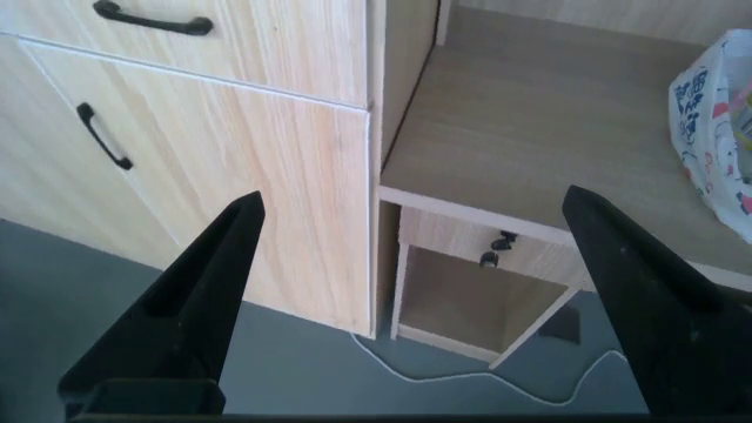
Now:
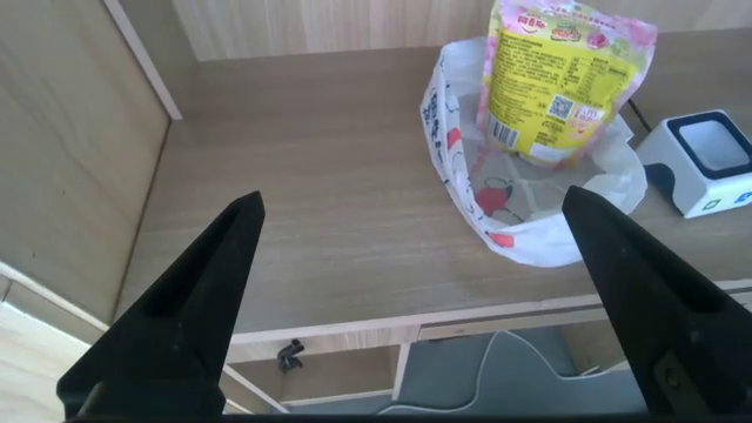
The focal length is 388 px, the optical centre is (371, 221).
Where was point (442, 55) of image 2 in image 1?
[725, 38]
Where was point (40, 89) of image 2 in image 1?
out of view
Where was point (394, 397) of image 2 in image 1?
[493, 365]
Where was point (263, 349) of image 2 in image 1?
[468, 242]
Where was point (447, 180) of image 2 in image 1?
[686, 151]
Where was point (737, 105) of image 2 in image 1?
out of view
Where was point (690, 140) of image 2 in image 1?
out of view
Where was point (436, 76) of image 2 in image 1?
[711, 56]
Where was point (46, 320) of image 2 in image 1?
[369, 141]
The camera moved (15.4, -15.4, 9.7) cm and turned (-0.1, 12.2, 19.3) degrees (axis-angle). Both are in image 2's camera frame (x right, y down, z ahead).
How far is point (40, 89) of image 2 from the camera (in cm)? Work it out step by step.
Match in image 1: out of view, so can't triangulate
Depth ≈ 32.9 cm
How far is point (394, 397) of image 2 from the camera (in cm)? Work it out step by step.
Match in image 1: (493, 365)
Lens distortion: small
Corrected for the turn = (493, 365) rotated by (0.1, -12.2, -19.3) degrees = (446, 324)
Parallax in y = 324 − 397 = -73 px
Pixels from centre = 324 − 221 = 103 px
Depth = (focal length × move down − pixels from centre × move ahead) ÷ parallax = (388 × (-15.4) − 103 × 9.7) ÷ (-73) = (-5975.2 − 999.1) ÷ (-73) = -6974.3 ÷ (-73) = 95.5 cm
